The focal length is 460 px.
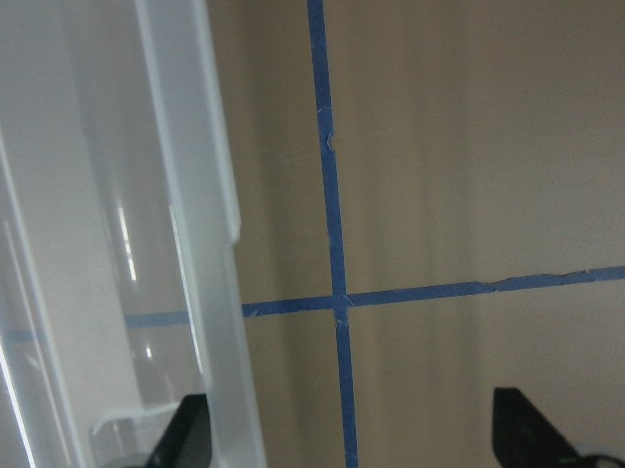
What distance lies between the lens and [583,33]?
0.30 m

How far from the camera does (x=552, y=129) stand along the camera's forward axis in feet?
1.05

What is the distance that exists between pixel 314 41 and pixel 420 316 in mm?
207

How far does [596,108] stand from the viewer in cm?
31.7

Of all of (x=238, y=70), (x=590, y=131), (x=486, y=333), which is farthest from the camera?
(x=486, y=333)

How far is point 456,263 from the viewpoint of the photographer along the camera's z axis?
33.7 centimetres

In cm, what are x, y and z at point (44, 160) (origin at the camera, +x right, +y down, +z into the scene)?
(-17.6, -4.8, 30.5)

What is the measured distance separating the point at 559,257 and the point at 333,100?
0.20 meters

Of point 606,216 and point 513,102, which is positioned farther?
point 606,216

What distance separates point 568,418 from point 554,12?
307 millimetres

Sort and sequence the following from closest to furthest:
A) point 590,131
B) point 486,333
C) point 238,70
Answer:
point 238,70, point 590,131, point 486,333

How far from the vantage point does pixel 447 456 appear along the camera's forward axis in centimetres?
37.4

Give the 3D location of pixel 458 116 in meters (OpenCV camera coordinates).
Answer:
(0.098, -0.080, 0.313)

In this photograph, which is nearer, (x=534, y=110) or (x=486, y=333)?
(x=534, y=110)

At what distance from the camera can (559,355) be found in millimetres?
359

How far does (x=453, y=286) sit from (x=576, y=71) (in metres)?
0.17

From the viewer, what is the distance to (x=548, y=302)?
1.141 ft

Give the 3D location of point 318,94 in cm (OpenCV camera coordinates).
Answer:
(0.4, -9.2, 30.5)

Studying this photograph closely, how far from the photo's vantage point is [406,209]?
32.6 centimetres

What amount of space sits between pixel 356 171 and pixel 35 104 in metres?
0.21

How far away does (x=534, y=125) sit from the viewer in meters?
0.32

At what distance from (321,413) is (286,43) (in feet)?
0.88

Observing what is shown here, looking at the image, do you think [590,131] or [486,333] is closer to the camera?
[590,131]
